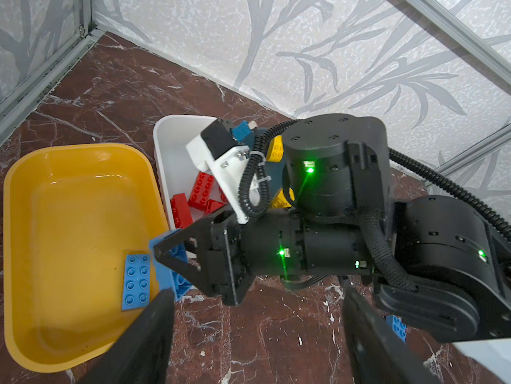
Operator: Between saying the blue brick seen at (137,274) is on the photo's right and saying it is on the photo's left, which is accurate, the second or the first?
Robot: the second
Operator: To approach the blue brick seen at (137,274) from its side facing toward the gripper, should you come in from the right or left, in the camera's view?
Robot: right
